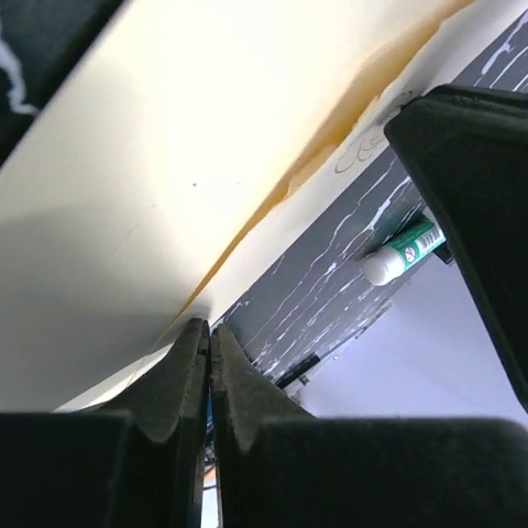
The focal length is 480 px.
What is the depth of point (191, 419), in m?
0.075
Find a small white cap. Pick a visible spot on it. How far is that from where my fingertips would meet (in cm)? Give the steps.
Where the fingertips would meet: at (207, 325), depth ≈ 14.9 cm
Small white cap: at (383, 266), depth ≈ 26.3 cm
Forward = object depth − fingertip depth = 26.3 − 14.9 = 11.4 cm
Right of the fingertips ≈ 9.6 cm
Down from the fingertips ≈ -1.9 cm
Straight-line distance = √(forward² + right² + down²) = √(11.4² + 9.6² + (-1.9)²) = 15.0 cm
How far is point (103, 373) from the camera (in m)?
0.128
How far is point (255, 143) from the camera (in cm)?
9.0
